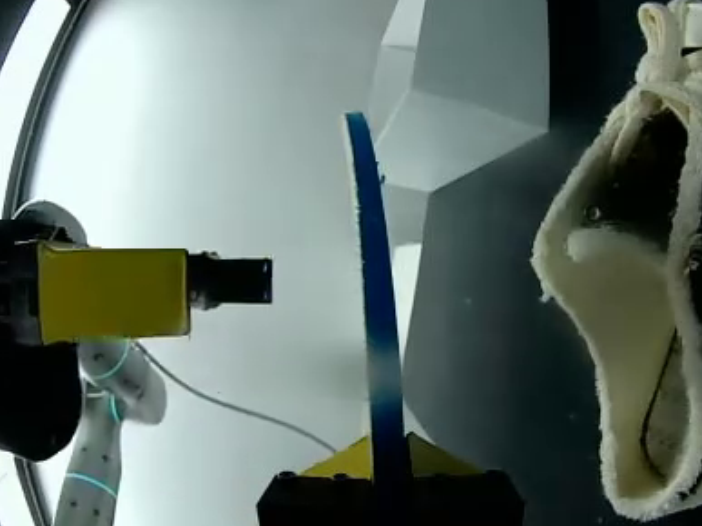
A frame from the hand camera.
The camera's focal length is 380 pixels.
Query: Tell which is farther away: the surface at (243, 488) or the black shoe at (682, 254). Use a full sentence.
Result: Between the black shoe at (682, 254) and the surface at (243, 488), the one that lies farther from the camera is the surface at (243, 488).
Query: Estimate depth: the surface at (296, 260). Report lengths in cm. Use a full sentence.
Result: Looking through the camera, the surface at (296, 260) is about 149.5 cm away.
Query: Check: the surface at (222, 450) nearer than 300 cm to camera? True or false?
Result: true
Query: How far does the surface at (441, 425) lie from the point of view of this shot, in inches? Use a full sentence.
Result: Relative to the camera, the surface at (441, 425) sits at a depth of 18.5 in.
